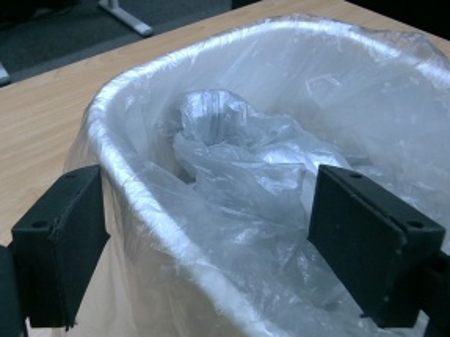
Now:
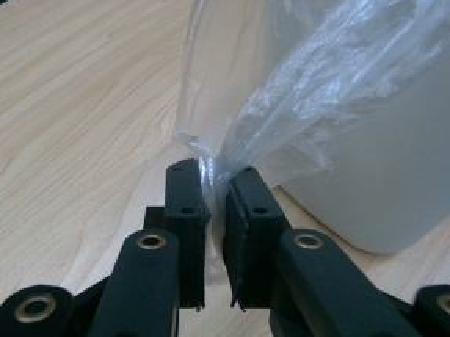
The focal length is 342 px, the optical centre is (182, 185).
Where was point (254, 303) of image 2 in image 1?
on the gripper
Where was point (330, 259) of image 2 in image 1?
on the gripper
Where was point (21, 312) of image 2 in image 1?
on the gripper
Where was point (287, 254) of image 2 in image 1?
on the gripper
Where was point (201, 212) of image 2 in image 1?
on the gripper
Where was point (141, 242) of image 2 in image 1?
on the gripper
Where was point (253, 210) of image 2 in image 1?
on the gripper
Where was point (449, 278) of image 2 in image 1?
out of view
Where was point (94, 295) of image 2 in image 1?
on the gripper
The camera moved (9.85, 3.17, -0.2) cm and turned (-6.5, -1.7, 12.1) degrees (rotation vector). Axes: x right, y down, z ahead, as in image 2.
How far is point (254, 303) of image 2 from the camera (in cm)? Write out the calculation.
Same point in image 1: it moves with the camera, so can't triangulate
Depth ≈ 8.8 cm
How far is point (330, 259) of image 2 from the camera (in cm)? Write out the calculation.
Same point in image 1: it moves with the camera, so can't triangulate
Depth ≈ 6.8 cm
